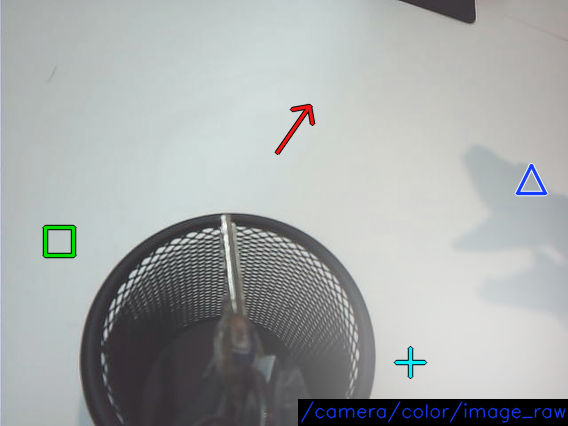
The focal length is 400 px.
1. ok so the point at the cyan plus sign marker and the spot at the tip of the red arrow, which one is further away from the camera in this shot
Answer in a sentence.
I think the spot at the tip of the red arrow.
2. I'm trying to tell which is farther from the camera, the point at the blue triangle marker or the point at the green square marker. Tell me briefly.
Farther: the point at the blue triangle marker
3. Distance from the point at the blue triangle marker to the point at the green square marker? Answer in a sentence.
It's about 14.4 inches.
